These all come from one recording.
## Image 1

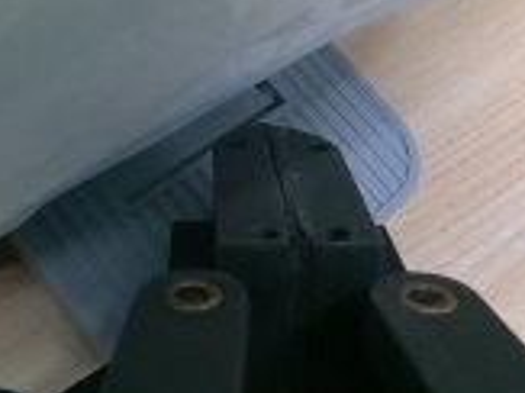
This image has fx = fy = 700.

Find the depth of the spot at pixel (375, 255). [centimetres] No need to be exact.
8 cm

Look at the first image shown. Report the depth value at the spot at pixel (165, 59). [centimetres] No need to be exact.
9 cm

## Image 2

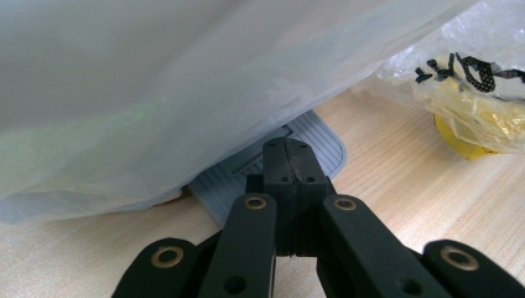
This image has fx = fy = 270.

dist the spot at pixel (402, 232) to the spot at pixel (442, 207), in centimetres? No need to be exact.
3 cm

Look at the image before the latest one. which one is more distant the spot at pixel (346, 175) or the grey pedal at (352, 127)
the grey pedal at (352, 127)

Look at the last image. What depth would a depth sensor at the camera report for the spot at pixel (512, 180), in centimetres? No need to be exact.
14 cm

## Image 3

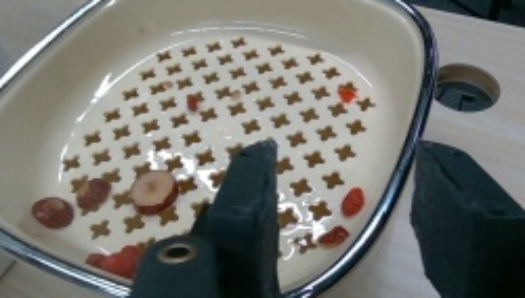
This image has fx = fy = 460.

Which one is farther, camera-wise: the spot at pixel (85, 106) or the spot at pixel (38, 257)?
the spot at pixel (85, 106)

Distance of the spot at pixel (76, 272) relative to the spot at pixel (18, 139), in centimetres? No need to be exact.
9 cm

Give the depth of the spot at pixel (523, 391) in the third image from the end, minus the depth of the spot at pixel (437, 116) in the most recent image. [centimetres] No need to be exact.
-24 cm

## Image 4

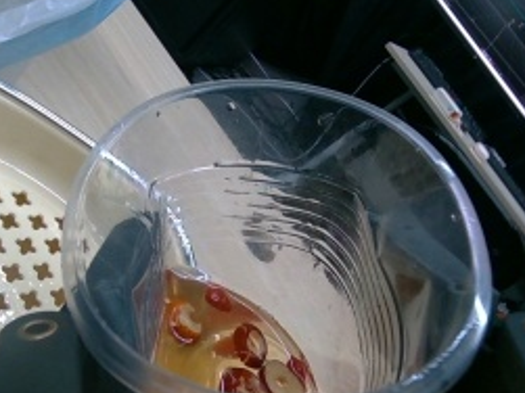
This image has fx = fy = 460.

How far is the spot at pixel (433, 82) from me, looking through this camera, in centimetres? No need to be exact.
172 cm

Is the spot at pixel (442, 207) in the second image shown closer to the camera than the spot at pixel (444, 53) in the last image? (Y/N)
Y

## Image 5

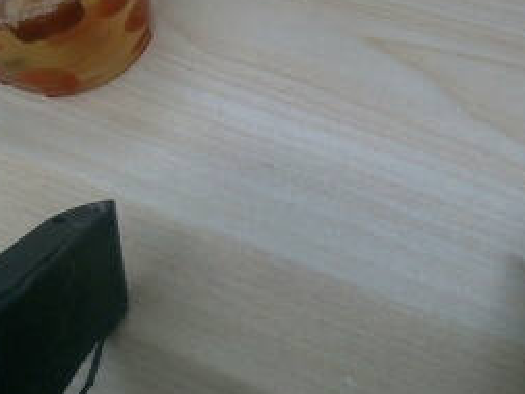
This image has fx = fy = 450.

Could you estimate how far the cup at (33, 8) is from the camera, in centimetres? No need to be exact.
11 cm

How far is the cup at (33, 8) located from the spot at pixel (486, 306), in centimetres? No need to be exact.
12 cm

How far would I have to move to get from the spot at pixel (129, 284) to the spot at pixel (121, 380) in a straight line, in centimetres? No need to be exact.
2 cm

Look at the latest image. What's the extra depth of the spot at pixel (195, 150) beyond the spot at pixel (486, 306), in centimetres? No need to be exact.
2 cm

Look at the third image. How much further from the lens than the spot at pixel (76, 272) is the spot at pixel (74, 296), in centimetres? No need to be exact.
13 cm

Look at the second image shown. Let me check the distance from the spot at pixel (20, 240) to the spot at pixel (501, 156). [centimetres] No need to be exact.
24 cm

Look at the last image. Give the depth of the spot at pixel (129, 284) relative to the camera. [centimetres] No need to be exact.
10 cm

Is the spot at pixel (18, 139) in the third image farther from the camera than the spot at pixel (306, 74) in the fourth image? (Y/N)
N

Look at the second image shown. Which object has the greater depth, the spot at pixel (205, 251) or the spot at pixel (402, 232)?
the spot at pixel (402, 232)

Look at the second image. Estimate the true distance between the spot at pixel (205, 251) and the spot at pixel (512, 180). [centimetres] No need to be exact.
16 cm

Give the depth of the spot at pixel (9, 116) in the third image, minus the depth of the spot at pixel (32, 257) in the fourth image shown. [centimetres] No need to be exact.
3 cm

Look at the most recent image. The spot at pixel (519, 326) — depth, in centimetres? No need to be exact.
9 cm

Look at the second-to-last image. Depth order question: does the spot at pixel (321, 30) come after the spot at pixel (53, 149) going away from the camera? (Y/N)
Y

